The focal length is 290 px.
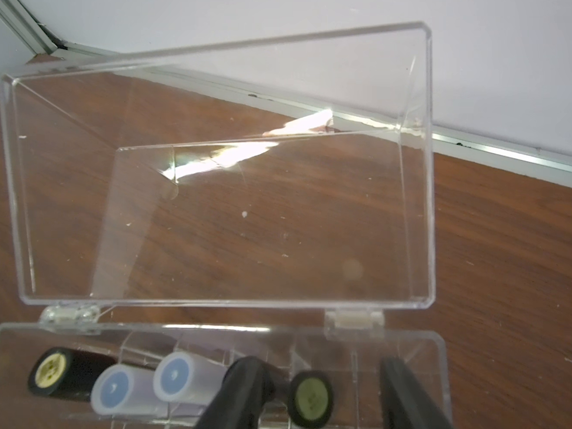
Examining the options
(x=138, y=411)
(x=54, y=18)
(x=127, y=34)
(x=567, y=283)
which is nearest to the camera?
(x=138, y=411)

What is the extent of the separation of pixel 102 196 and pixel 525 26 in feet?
1.286

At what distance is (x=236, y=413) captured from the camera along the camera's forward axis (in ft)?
0.243

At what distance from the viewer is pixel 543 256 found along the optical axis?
0.200 meters

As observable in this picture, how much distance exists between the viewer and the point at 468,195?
236mm

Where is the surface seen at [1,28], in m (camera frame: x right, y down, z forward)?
(-0.444, -0.272, 0.480)

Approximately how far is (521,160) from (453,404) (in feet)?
0.655

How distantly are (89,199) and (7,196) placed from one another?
10.5 centimetres

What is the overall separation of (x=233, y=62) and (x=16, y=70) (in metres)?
0.390

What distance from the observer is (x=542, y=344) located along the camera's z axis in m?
0.174

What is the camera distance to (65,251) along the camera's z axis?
0.286 metres

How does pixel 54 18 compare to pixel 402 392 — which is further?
pixel 54 18

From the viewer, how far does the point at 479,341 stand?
0.596ft

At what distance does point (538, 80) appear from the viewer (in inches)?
8.11

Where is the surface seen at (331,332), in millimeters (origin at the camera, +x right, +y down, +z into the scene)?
(19, 44, 117)

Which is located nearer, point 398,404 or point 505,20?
point 398,404

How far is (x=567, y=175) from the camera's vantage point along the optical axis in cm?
22.7

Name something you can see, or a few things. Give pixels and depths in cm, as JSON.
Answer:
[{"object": "gold-topped black lipstick", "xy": [51, 372], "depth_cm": 13.8}]
